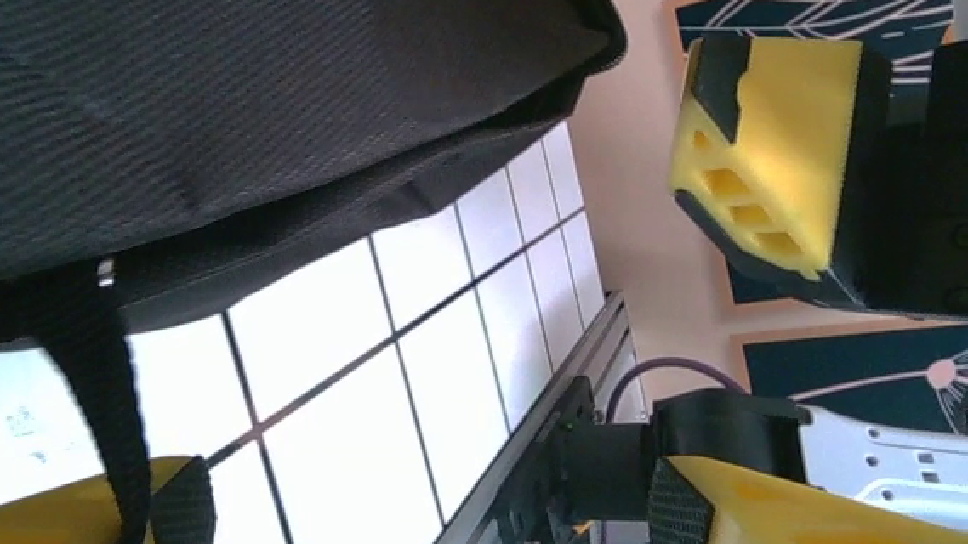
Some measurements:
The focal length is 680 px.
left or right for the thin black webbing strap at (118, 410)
left
